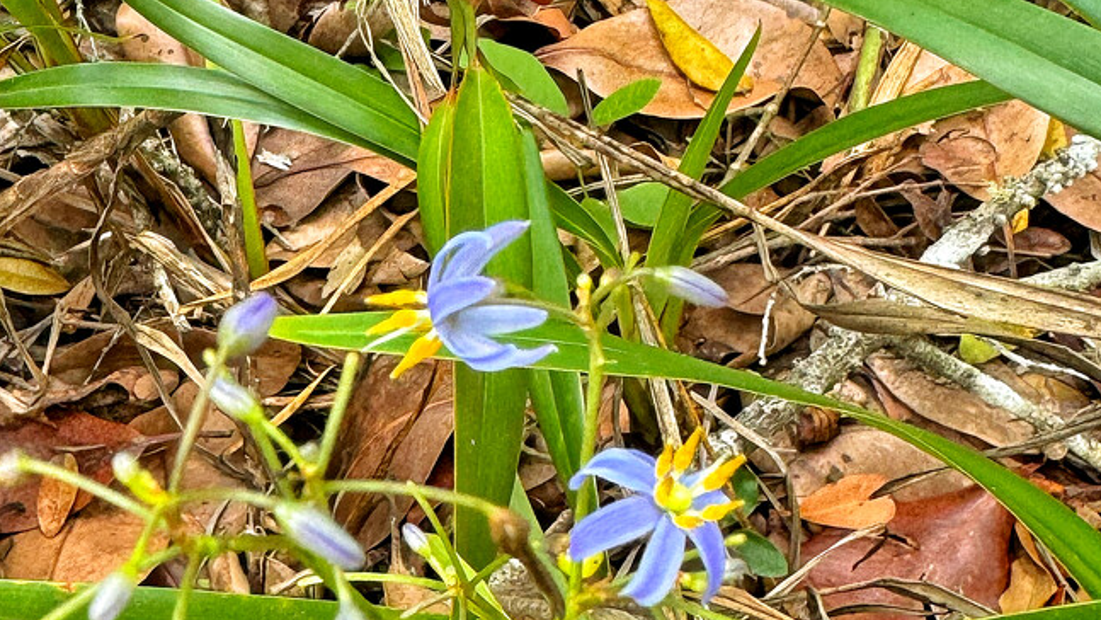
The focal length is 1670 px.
What's the camera depth reading for the dry brown leaf at <722, 26>? Round it. Around 17 inches.
